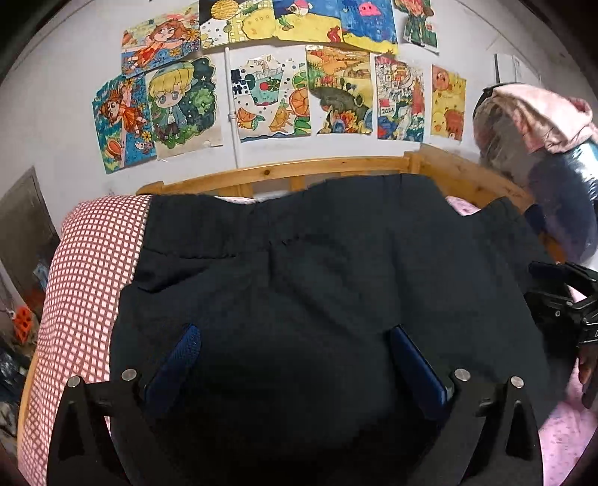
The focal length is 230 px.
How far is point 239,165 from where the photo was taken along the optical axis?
2.522 feet

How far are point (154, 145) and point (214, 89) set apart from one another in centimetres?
29.3

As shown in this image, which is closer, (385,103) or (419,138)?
(385,103)

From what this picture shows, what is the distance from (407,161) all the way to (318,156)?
1.238ft

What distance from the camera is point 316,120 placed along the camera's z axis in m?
0.723

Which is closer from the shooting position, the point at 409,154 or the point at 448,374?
the point at 448,374

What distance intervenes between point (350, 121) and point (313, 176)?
268 millimetres

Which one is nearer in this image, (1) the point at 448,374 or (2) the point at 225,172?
(1) the point at 448,374

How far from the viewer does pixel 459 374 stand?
0.205 feet

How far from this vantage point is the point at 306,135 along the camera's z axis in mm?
753

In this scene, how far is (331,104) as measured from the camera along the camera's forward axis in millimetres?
693

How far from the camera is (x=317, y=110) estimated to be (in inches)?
27.63

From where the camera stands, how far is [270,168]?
0.744 m

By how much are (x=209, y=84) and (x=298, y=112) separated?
0.333 meters

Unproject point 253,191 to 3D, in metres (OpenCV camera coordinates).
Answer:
(-0.155, -0.241, 0.801)

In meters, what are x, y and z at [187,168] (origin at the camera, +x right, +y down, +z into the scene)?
(-0.394, -0.326, 0.724)

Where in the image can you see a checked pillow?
(86,269)

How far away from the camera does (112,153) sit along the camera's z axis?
1.952ft
